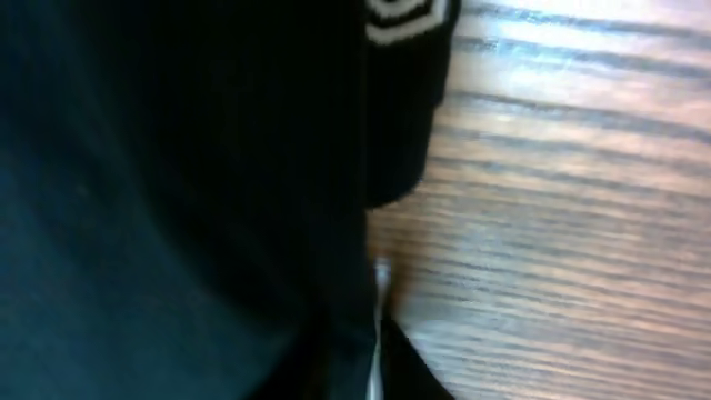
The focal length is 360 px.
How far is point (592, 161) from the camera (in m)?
0.072
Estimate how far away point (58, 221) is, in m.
0.088
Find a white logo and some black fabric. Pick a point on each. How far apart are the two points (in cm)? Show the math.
White logo: pixel (396, 32), depth ≈ 6.1 cm
Black fabric: pixel (189, 193), depth ≈ 8.1 cm
Offset across the image ≈ 5.2 cm
Depth offset = 8.1 - 6.1 = 2.0 cm
Straight-line distance = √(offset across the image² + depth offset²) = √(5.2² + 2.0²) = 5.6 cm
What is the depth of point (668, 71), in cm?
6.3
